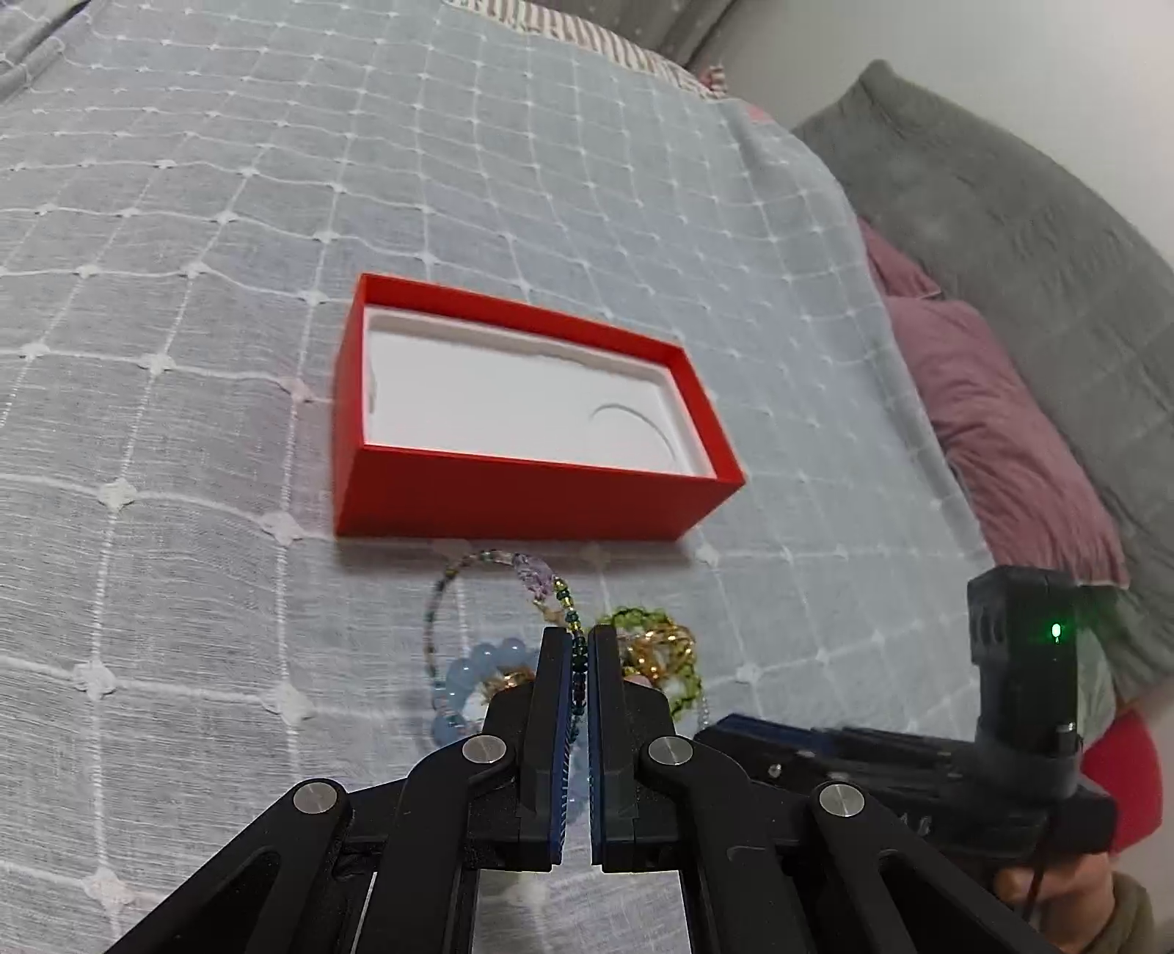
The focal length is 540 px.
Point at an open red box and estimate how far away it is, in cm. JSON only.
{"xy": [513, 505], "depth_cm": 21.6}
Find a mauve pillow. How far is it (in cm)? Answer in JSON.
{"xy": [998, 434], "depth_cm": 58.6}
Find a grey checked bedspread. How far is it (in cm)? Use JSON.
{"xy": [183, 330], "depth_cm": 19.9}
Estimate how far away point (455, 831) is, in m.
0.062
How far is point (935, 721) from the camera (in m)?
0.322
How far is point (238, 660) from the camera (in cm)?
14.7
